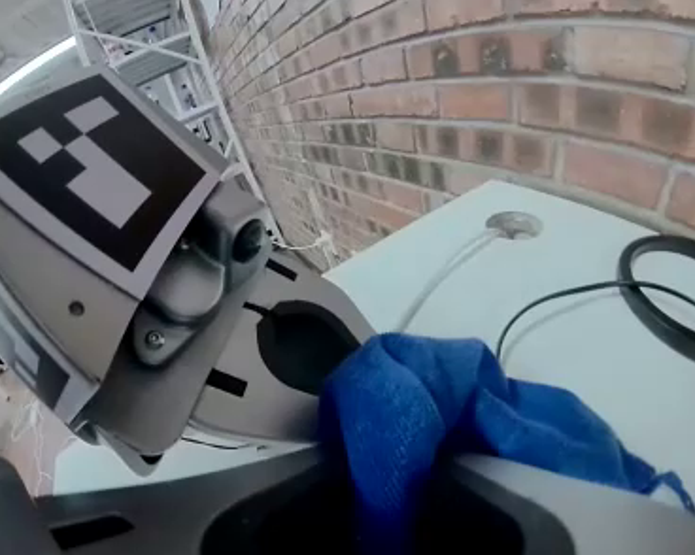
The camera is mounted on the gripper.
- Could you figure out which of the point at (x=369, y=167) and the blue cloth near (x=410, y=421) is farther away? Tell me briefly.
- The point at (x=369, y=167) is deeper.
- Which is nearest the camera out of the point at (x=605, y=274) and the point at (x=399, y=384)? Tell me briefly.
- It's the point at (x=399, y=384).
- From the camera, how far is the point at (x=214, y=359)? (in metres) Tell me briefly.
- The camera is 0.091 metres from the point at (x=214, y=359).
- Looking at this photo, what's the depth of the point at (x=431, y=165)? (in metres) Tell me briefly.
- Looks like 0.449 metres.
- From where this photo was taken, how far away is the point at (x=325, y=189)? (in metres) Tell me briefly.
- Estimated at 0.908 metres.
